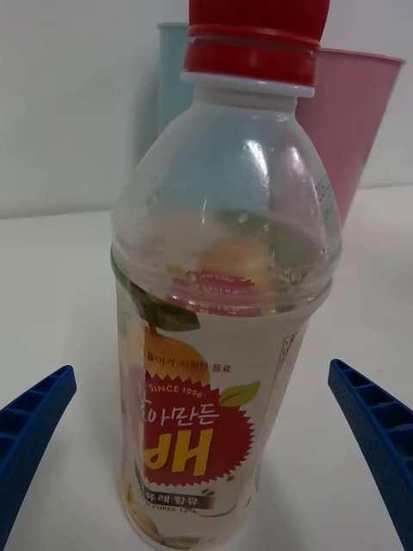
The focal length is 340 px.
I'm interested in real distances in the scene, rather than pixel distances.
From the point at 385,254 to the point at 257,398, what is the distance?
0.425 meters

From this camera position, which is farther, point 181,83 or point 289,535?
point 181,83

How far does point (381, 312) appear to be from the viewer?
330mm

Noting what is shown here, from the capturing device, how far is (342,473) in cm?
18.4

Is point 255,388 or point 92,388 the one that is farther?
point 92,388

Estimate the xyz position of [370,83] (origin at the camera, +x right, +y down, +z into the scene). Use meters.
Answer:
(0.192, -0.226, 0.390)

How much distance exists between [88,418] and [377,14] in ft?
2.234

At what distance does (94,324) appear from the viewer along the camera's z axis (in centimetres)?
27.9

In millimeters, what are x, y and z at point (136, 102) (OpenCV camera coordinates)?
(-89, -226, 434)

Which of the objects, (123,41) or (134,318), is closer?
(134,318)

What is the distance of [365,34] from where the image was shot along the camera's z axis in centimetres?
53.3

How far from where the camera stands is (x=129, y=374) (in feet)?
0.385

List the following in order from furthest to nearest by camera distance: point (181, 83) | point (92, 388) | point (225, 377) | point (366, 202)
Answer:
point (366, 202), point (181, 83), point (92, 388), point (225, 377)

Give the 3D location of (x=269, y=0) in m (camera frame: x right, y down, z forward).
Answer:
(0.013, -0.055, 0.066)

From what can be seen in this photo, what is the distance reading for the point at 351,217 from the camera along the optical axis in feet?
1.856

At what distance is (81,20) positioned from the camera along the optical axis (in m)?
0.366

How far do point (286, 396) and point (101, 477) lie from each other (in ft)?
0.409

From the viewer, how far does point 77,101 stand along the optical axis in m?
0.404

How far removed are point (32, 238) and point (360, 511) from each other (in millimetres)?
392

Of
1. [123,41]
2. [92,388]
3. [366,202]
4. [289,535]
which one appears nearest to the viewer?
[289,535]

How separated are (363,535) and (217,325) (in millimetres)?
152

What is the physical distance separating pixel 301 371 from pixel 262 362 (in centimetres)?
17.6

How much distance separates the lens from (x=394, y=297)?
357mm
